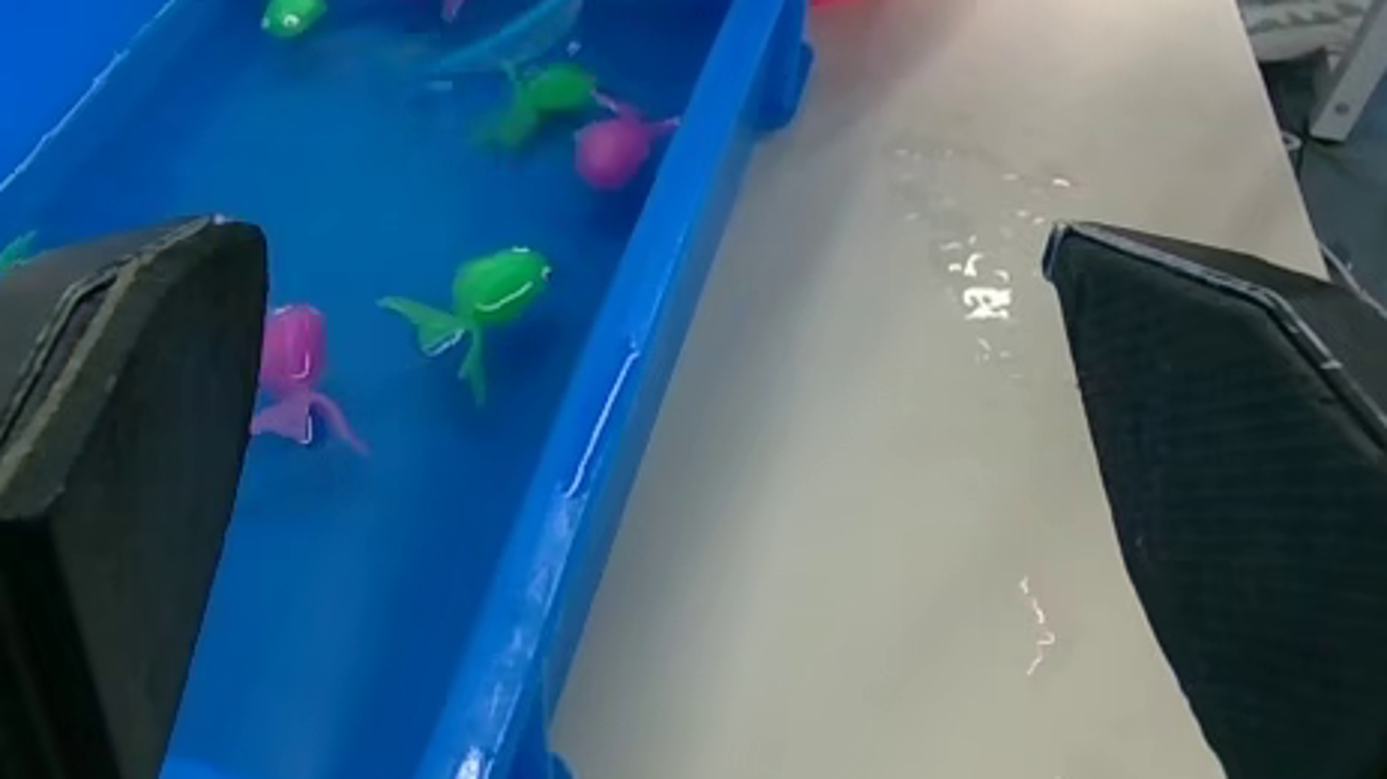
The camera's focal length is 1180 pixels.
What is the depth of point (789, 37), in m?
0.298
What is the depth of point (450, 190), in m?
0.306
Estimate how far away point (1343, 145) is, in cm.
132.3
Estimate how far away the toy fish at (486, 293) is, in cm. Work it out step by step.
True size ~ 3.2 cm
Edges: (430, 354), (529, 249)
Size in pixels = sqrt((529 - 430)**2 + (354 - 249)**2) = 144 px
Distance = focal length * true size / size in pixels = 1180 * 3.2 / 144 = 26.2 cm
